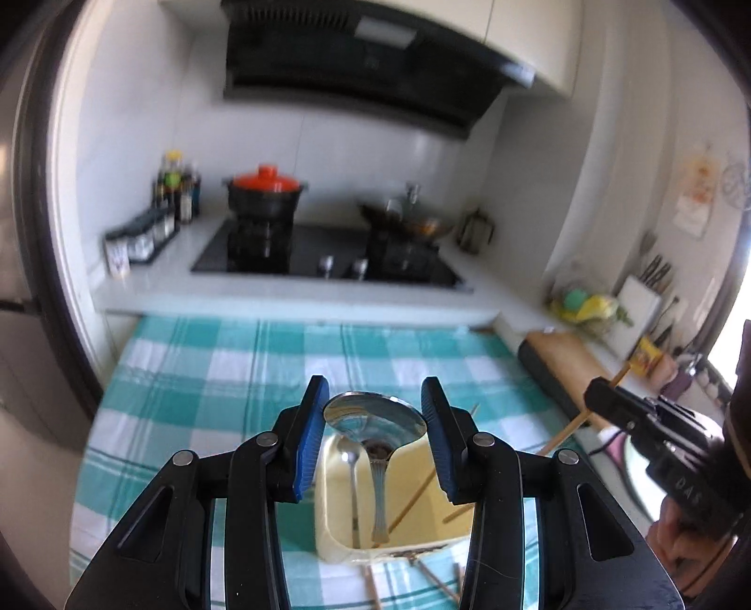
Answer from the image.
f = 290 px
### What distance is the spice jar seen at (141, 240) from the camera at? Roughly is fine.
52 centimeters.

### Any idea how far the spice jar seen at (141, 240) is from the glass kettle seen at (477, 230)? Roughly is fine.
115 centimeters.

